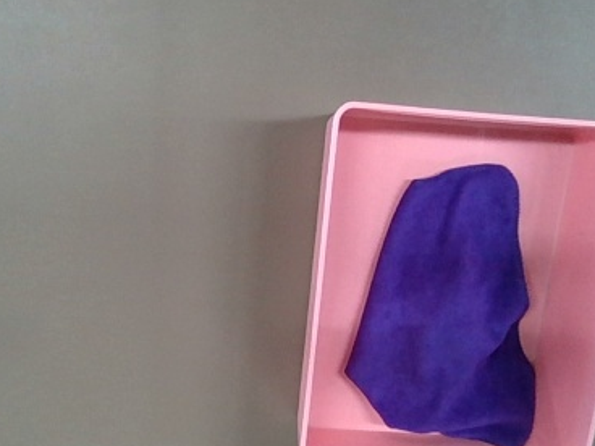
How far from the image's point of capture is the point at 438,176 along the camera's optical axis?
1.867 feet

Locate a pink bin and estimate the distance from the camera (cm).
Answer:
[584,299], 54.4 cm

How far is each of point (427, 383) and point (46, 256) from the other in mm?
369

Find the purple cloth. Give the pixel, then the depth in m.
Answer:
[451,307], 0.574 m

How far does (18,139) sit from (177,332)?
0.223 metres

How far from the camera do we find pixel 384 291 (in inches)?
22.71

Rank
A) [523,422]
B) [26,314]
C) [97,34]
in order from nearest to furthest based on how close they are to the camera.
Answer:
1. [97,34]
2. [26,314]
3. [523,422]

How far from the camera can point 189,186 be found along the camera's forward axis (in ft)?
1.811

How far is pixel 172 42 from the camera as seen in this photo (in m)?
0.528

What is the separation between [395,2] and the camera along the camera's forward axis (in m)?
0.539

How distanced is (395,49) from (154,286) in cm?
29.8

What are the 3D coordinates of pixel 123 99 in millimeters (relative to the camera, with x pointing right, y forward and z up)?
(-150, 533, 106)

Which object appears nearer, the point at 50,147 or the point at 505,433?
the point at 50,147

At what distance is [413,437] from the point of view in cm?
61.4

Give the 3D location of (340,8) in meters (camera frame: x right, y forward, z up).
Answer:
(0.035, 0.536, 0.179)

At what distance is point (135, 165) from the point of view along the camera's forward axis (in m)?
0.544

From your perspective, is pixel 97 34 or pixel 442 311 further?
pixel 442 311

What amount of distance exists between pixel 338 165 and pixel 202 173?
12.0 centimetres

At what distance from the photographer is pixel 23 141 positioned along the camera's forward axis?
20.90 inches
